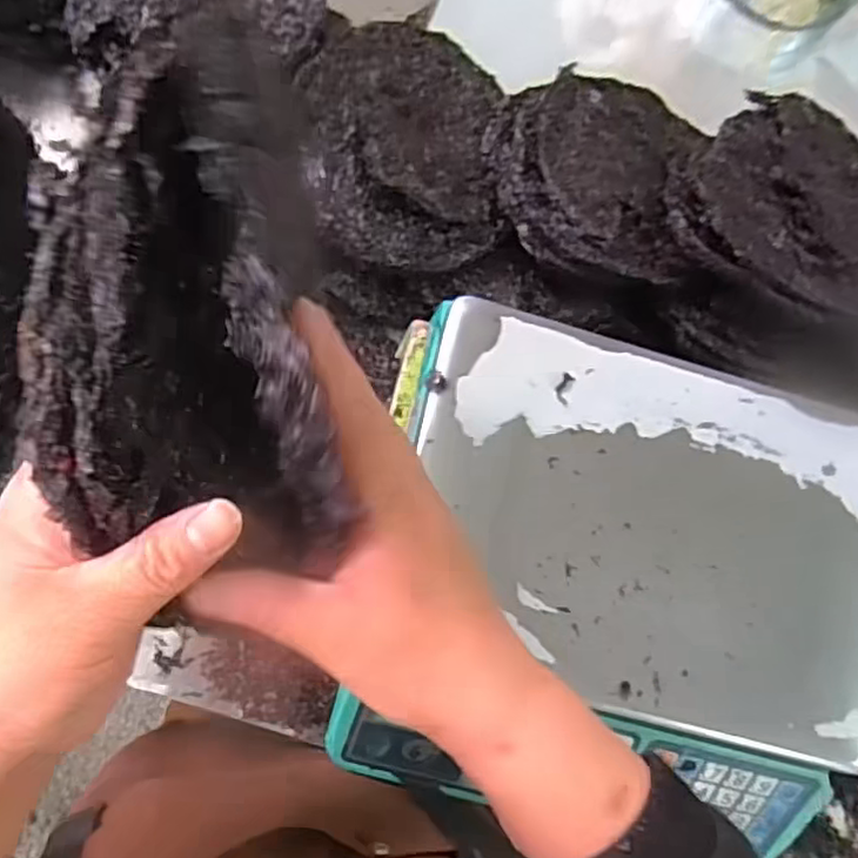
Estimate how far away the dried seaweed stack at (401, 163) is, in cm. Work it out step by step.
Edges: (401, 22), (401, 273)
Real size ~ 20.7 cm
Apparent size = 273 - 22 = 251 px
Focal length ~ 730 px
Depth = focal length * real size / apparent size = 730 * 20.7 / 251 = 60.2 cm
